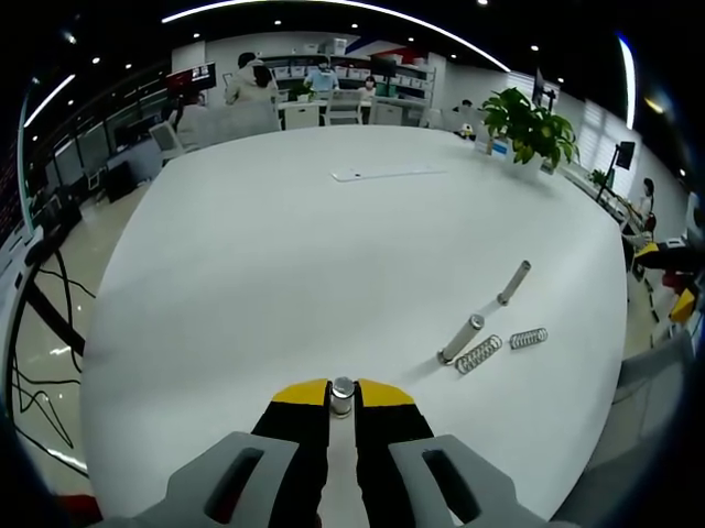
Measured from the camera, is the point at 437,287 farther than the point at 347,461? -> yes
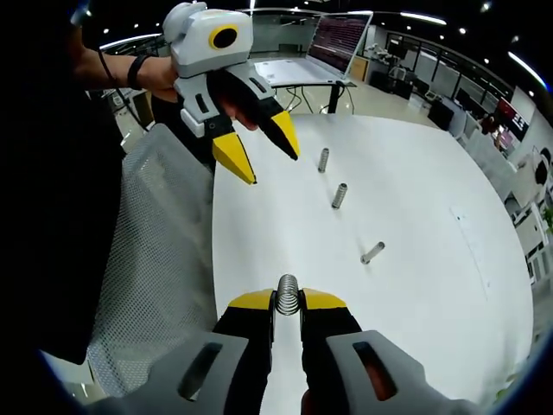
Measured from the camera, is the point at 126,222 farther than the point at 390,205? -> no
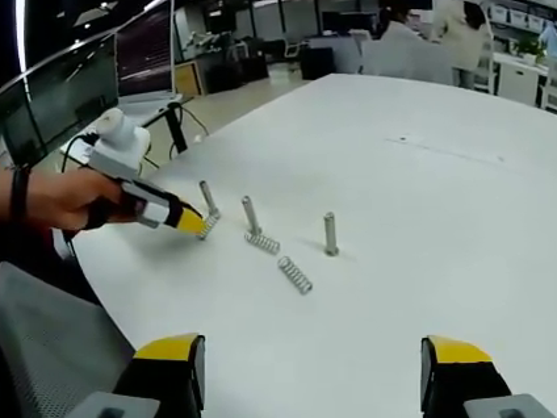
Measured from the camera, is the point at 142,302 farther than the point at 243,9? -> no
